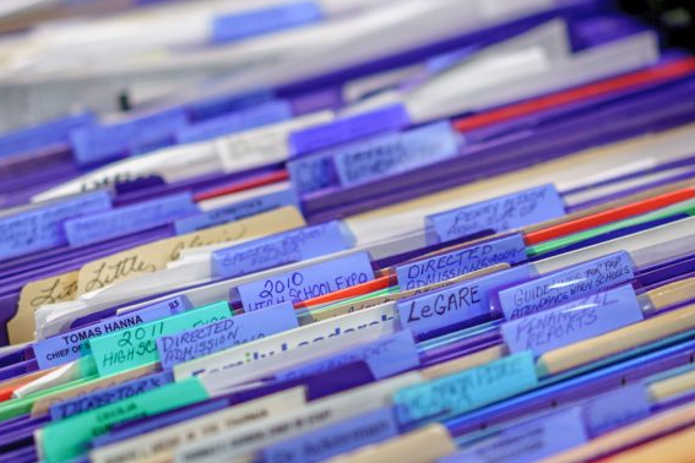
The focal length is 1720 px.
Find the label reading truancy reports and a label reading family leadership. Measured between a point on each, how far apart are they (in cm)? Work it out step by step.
Label reading truancy reports: at (573, 321), depth ≈ 58.3 cm
Label reading family leadership: at (498, 213), depth ≈ 63.7 cm
Offset in the image plane ≈ 4.2 cm
Depth offset = 63.7 - 58.3 = 5.4 cm
Total distance = √(offset in the image plane² + depth offset²) = √(4.2² + 5.4²) = 6.8 cm
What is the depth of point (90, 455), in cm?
55.4
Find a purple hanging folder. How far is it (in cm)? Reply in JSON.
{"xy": [514, 154], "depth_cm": 67.0}
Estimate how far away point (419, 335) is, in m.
0.59
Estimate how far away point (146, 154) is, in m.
0.69
